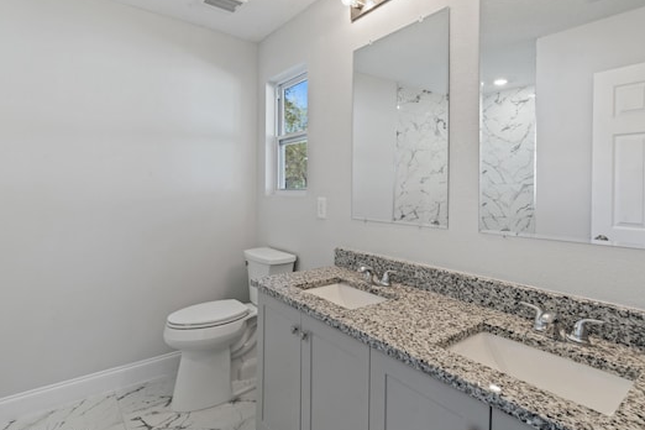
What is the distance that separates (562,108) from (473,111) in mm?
310

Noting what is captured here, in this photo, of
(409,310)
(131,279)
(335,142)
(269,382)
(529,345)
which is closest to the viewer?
(529,345)

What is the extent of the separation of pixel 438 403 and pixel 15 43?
263cm

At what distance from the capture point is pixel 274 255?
8.01ft

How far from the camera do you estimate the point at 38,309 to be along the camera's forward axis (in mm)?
2165

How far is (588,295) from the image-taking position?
104 centimetres

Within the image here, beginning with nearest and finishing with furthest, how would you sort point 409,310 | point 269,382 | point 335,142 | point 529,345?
point 529,345
point 409,310
point 269,382
point 335,142

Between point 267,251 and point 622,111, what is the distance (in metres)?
2.10

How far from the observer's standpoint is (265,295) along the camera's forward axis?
1620 millimetres

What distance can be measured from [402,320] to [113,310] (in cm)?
199

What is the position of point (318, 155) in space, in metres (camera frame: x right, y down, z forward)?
(-0.02, -0.37, 2.19)

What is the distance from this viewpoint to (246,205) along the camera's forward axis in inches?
112

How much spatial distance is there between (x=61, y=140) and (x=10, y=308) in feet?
3.11

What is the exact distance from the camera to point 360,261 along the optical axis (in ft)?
6.02

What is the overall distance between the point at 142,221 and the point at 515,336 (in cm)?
224

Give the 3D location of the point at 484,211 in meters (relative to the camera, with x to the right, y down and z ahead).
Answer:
(0.62, -0.01, 1.31)

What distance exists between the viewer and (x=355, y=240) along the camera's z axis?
76.0 inches

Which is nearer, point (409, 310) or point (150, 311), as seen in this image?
point (409, 310)

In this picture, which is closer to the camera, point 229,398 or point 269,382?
point 269,382

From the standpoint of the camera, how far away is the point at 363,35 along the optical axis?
182 centimetres

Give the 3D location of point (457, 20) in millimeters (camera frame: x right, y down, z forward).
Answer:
(545, -780, 1362)

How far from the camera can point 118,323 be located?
2395mm

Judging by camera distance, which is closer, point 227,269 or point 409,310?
point 409,310
